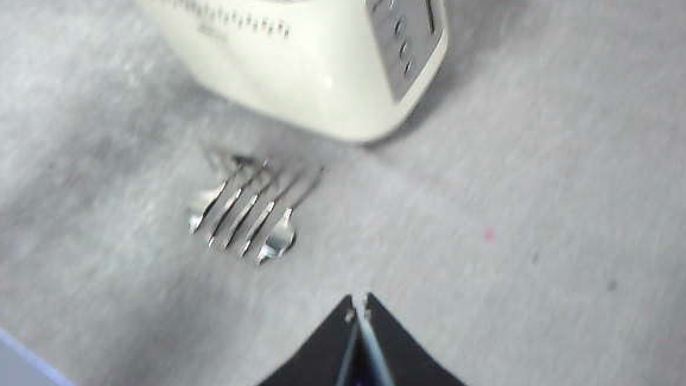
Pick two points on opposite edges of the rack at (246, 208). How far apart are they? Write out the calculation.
Physical size ≈ 9.1 cm
Edge pixels: (239, 253), (263, 158)
Size in the image = √((263 − 239)² + (253 − 158)²) = 98 px
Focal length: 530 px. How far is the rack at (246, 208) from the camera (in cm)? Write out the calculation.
Depth = focal length × physical size / size in the image = 530 × 9.1 / 98 = 49.2 cm
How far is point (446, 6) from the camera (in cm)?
52.6
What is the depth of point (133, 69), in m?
0.59
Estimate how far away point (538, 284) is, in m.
0.38
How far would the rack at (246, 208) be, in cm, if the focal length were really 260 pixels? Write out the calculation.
Depth = focal length × physical size / size in the image = 260 × 9.1 / 98 = 24.1 cm
